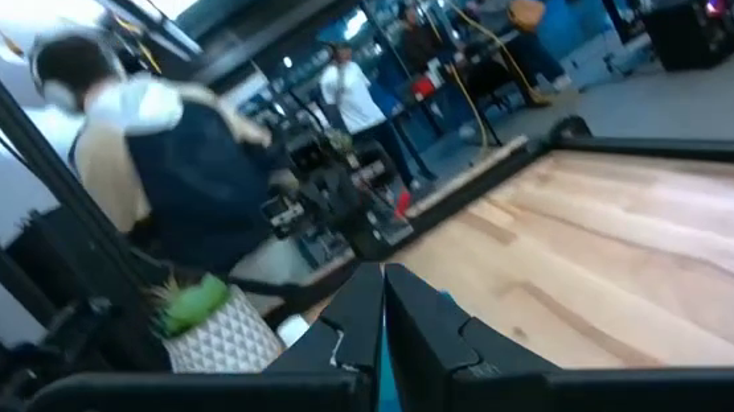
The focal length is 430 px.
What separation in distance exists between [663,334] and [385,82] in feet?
14.437

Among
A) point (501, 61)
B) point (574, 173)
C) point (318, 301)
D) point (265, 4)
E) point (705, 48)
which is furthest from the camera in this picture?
point (501, 61)

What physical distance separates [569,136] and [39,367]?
1.035m

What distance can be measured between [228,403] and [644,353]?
359 millimetres

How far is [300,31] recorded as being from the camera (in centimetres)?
407.1

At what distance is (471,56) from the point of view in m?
4.540

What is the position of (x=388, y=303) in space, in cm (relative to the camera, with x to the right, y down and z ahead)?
(0.4, 2.1, 9.1)

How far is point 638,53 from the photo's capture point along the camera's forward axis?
13.680 ft

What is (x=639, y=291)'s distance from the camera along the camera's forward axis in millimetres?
366

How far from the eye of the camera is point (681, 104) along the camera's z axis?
285.2cm

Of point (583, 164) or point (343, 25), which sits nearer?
point (583, 164)

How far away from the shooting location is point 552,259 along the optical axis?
0.479 meters

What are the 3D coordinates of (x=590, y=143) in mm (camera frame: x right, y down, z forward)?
(344, -97, 677)

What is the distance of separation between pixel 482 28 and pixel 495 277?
455.2cm

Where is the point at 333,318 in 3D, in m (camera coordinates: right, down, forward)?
(-0.006, 0.020, 0.074)

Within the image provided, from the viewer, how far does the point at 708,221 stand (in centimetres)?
39.5

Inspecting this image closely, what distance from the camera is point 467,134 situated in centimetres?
532.5

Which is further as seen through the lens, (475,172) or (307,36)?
(307,36)

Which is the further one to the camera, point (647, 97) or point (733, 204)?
point (647, 97)

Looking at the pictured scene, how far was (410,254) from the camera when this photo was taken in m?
0.727

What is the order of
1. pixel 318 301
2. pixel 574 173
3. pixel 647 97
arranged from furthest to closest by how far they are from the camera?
pixel 647 97
pixel 318 301
pixel 574 173

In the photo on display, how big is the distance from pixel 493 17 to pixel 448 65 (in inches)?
25.66

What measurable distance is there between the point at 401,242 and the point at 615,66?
449.1cm
